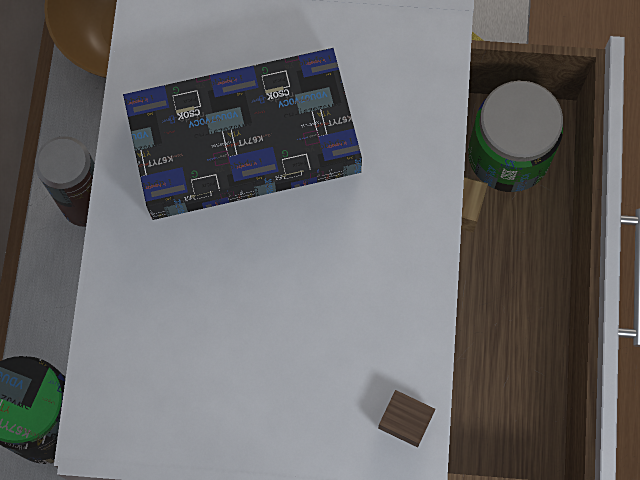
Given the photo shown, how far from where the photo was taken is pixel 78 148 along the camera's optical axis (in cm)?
127.6

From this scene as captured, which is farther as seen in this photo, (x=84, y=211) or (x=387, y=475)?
(x=84, y=211)

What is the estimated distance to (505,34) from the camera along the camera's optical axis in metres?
1.449

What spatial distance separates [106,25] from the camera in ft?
4.770

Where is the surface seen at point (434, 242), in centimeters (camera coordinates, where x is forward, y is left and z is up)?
(107.8, -9.2, -0.2)

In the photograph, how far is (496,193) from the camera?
1.234 metres

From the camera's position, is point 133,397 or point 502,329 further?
point 502,329

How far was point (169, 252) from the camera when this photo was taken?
3.539ft

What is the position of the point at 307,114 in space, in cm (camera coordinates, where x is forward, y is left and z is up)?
(107.1, 1.0, 10.0)

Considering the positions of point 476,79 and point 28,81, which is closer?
point 476,79

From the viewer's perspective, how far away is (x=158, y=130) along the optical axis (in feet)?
3.505

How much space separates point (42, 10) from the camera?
93.65 inches

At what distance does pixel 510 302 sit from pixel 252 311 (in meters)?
0.265

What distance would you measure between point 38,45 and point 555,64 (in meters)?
1.395

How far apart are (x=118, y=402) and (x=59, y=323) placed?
13.45 inches

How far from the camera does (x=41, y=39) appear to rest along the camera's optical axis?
7.835 ft

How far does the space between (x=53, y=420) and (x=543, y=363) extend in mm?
441
